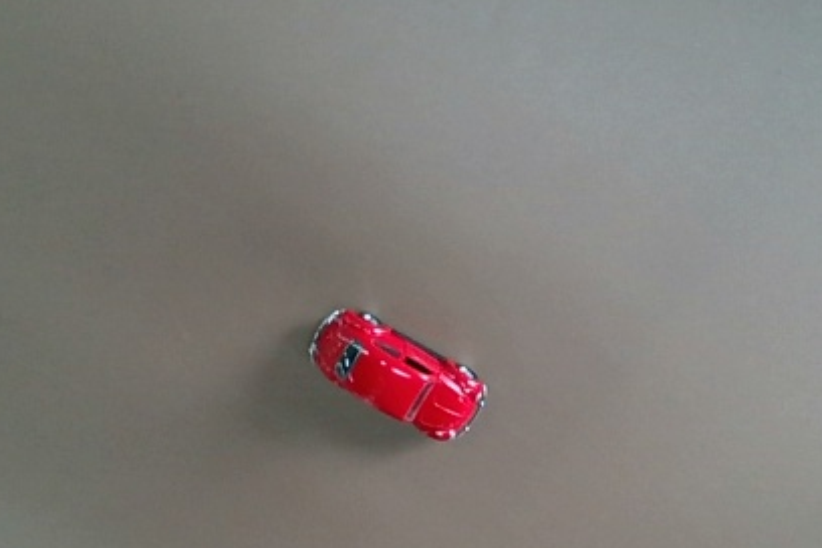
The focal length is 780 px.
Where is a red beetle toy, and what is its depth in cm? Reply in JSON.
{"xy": [409, 381], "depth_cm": 45.7}
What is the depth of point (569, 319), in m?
0.48
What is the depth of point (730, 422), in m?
0.50
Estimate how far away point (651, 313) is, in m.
0.48
